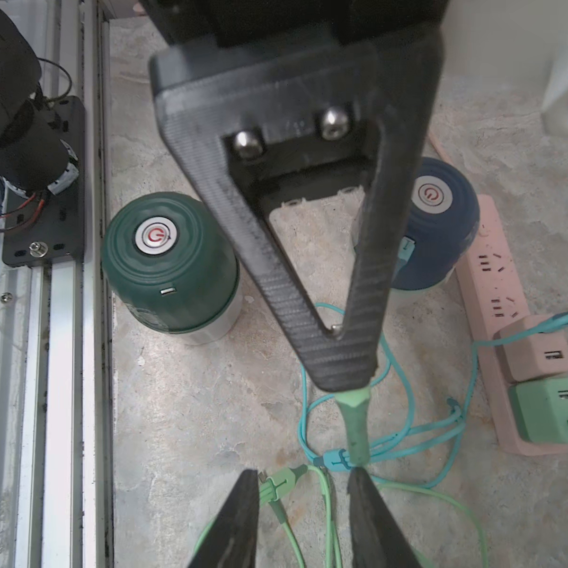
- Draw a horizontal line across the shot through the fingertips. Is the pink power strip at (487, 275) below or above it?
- above
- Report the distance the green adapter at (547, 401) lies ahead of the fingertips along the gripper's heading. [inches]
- approx. 4.3 in
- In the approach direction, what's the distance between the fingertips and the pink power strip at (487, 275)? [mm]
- approx. 218 mm
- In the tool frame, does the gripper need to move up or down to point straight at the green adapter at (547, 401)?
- down
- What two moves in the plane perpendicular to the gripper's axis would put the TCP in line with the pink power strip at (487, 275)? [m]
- right by 0.174 m and down by 0.026 m
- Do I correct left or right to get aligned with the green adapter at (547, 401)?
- right
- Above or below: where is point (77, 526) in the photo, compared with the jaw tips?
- below
